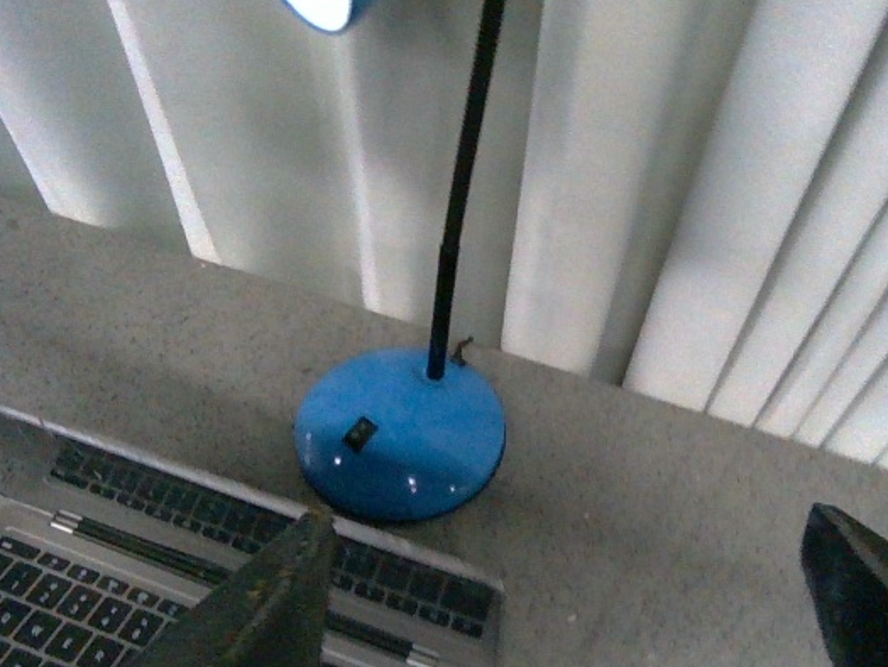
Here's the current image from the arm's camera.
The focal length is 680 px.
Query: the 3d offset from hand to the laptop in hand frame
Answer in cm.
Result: Left 23 centimetres, down 20 centimetres, forward 20 centimetres.
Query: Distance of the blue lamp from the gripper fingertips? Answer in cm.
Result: ~33 centimetres.
